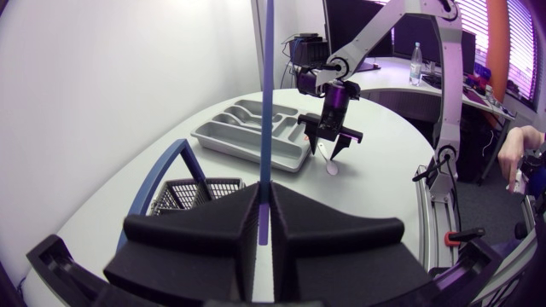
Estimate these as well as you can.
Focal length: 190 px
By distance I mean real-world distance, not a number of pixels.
distance pixel (137,29) and pixel (149,101)
Answer:
29.4 centimeters
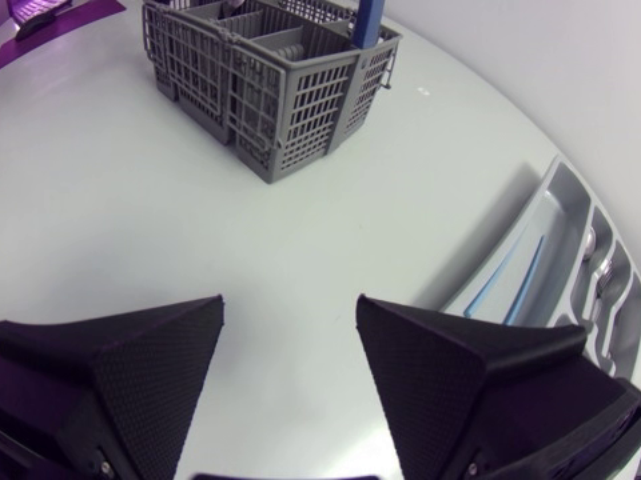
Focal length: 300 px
distance pixel (460,314) and the basket located at (267,80)
Answer:
20.6 centimeters
